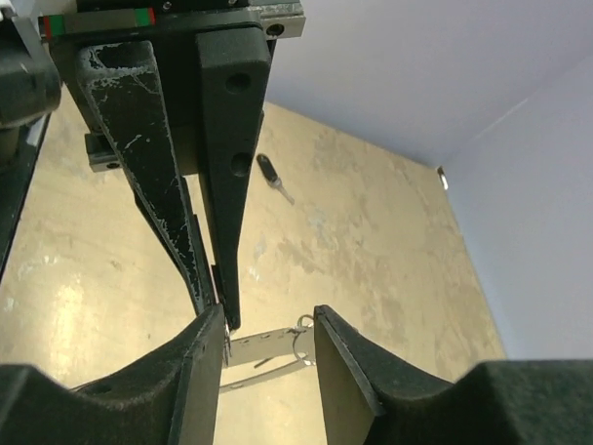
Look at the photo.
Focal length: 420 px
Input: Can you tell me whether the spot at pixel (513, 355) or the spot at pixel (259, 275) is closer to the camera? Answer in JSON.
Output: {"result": "spot at pixel (259, 275)"}
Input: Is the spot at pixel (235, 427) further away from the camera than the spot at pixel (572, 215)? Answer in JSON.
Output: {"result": false}
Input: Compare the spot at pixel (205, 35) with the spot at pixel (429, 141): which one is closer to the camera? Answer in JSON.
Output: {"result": "spot at pixel (205, 35)"}
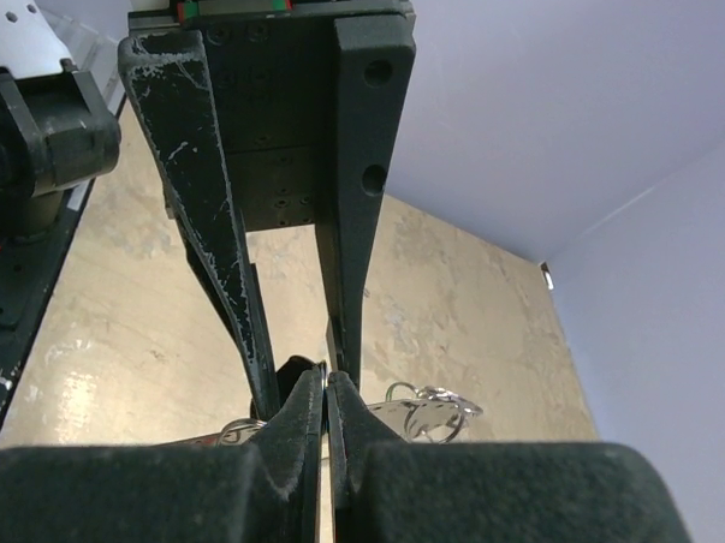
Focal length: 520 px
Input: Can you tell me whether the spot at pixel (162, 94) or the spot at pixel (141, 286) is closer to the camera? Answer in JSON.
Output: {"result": "spot at pixel (162, 94)"}
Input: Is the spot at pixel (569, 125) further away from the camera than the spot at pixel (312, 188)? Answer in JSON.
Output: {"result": true}
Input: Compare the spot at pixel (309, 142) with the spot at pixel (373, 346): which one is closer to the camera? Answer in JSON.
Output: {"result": "spot at pixel (309, 142)"}
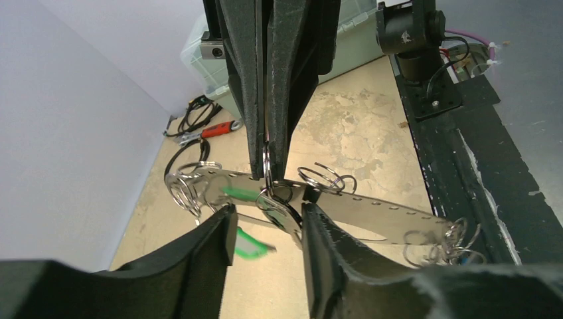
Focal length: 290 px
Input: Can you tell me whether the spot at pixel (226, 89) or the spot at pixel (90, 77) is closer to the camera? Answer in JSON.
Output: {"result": "spot at pixel (226, 89)"}
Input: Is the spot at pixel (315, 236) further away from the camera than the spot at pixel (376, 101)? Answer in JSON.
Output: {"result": false}
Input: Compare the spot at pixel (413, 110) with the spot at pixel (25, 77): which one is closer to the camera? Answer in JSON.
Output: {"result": "spot at pixel (413, 110)"}
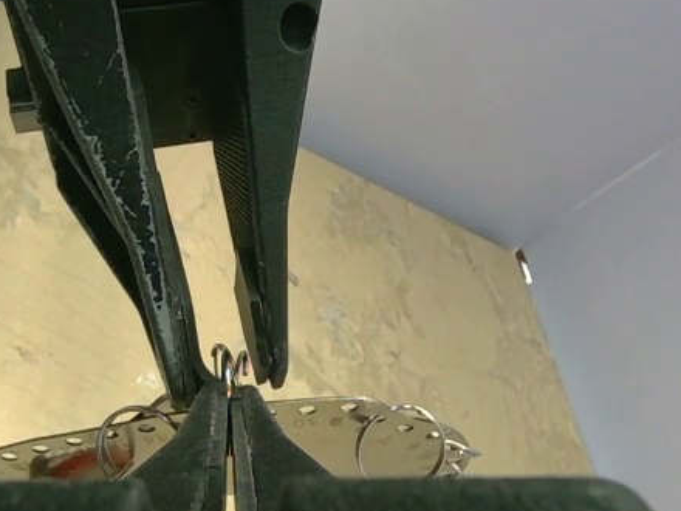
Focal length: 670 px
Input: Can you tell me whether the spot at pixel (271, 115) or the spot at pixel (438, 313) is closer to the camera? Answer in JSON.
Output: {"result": "spot at pixel (271, 115)"}
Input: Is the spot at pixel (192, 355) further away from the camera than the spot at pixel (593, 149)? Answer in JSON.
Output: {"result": false}
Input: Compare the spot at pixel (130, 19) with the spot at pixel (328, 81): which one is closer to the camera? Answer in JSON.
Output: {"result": "spot at pixel (130, 19)"}
